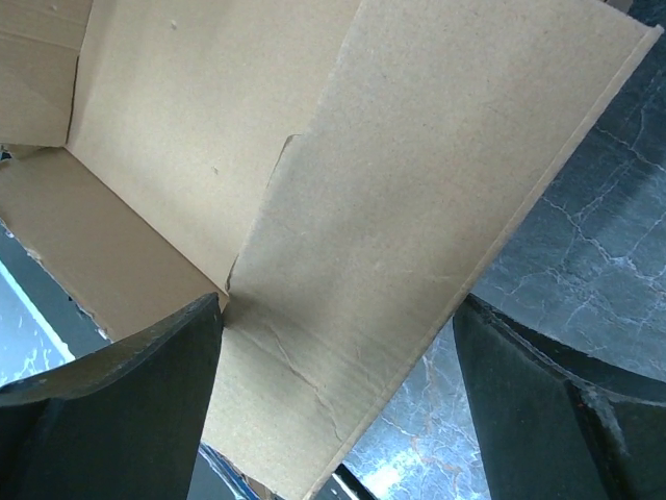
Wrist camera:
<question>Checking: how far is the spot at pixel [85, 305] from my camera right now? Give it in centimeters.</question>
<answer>Around 22 cm.</answer>
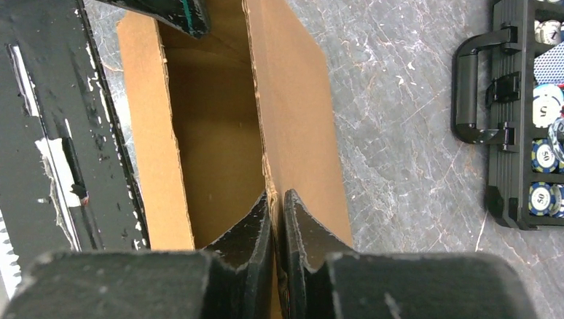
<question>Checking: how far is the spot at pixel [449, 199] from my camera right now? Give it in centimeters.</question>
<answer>Around 40 cm.</answer>
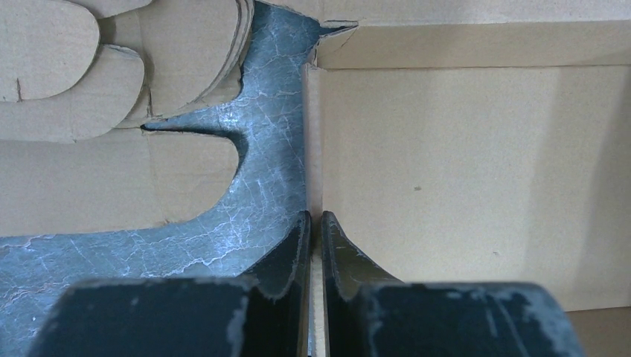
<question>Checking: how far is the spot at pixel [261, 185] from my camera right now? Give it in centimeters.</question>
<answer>Around 19 cm.</answer>
